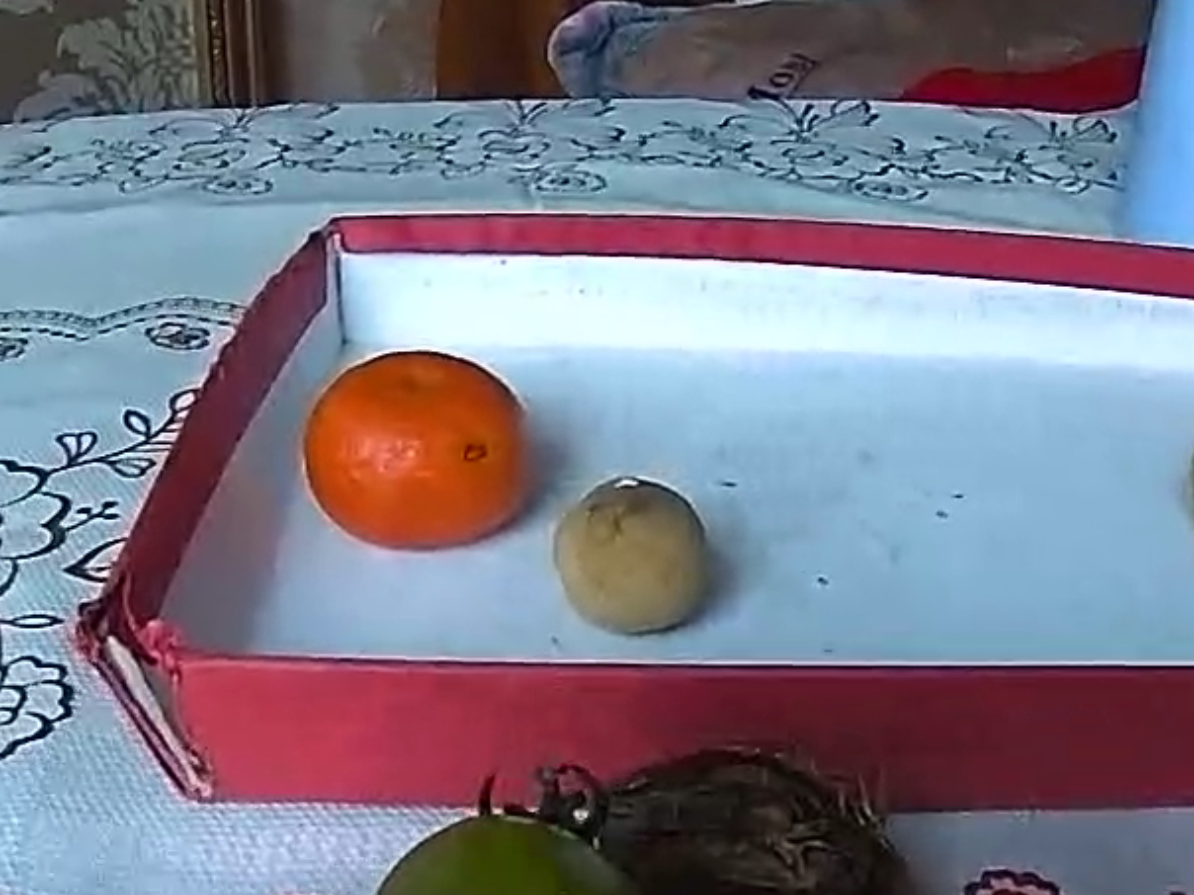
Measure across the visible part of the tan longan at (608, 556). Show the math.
True size ≈ 2.9 cm
Opposite edges: (552, 556), (712, 556)
Size in the image = 712 - 552 = 160 px
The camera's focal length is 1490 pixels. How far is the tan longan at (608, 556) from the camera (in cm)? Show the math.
Depth = focal length · true size / size in the image = 1490 · 2.9 / 160 = 27.0 cm
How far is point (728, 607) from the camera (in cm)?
28.1
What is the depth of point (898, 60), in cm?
112.1
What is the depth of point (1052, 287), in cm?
37.2
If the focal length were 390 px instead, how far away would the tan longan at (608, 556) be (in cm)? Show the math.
Depth = focal length · true size / size in the image = 390 · 2.9 / 160 = 7.1 cm
